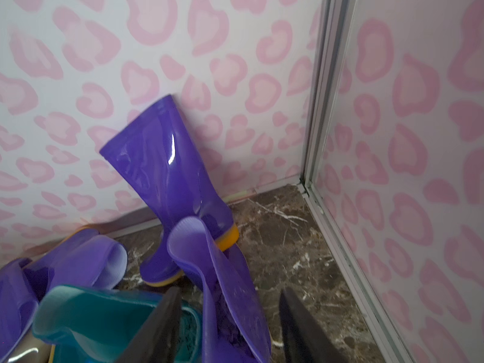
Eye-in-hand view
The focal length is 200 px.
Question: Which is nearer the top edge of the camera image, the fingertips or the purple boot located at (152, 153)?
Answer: The purple boot located at (152, 153) is nearer the top of the camera image than the fingertips.

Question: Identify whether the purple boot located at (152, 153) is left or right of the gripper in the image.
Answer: Looks like left.

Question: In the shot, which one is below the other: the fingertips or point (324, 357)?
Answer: In the shot, point (324, 357) is below the fingertips.

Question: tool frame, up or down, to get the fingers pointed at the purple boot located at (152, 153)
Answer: You'd move down.

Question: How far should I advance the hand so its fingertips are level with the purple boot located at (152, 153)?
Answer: Close to 27.6cm.

